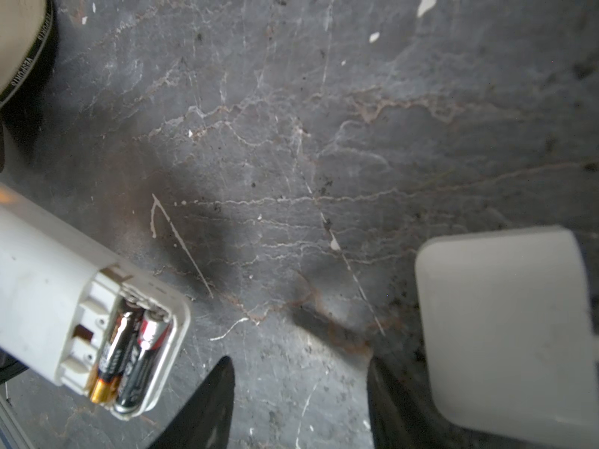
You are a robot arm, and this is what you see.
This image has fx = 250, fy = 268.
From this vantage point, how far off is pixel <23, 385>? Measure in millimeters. About 322 millimeters.
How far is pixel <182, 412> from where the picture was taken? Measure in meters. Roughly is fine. 0.07 meters or so.
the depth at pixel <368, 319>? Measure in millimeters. Estimated at 95 millimeters.
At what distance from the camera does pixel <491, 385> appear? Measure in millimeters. Approximately 77 millimeters.
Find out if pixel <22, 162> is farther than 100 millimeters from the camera Yes.
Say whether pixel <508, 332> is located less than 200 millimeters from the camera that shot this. Yes.
